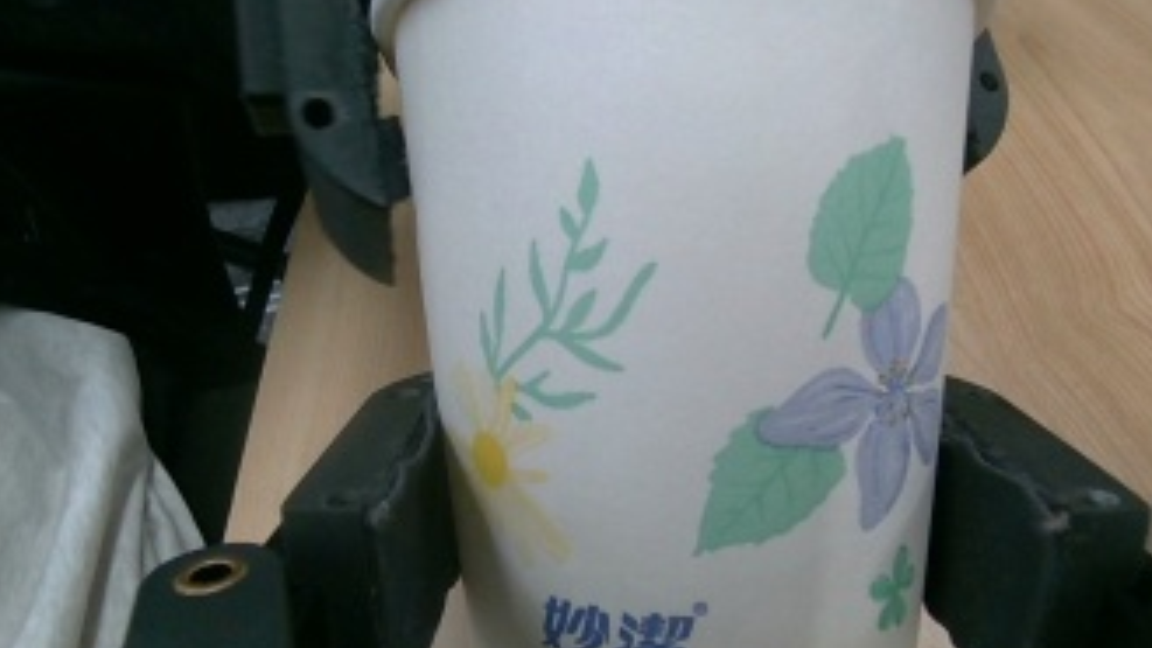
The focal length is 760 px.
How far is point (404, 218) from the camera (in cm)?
34.4
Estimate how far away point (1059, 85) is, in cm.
31.8
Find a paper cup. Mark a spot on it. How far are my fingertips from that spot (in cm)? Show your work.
Where the fingertips would meet: pixel (674, 429), depth: about 11.2 cm
Paper cup: pixel (684, 124), depth: about 6.1 cm
Ahead = object depth - fingertip depth = 6.1 - 11.2 = -5.1 cm
Right of the fingertips: about -0.3 cm
Down from the fingertips: about -2.8 cm
Total distance = sqrt(ahead^2 + right^2 + down^2) = sqrt((-5.1)^2 + (-0.3)^2 + (-2.8)^2) = 5.8 cm
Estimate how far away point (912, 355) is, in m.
0.072
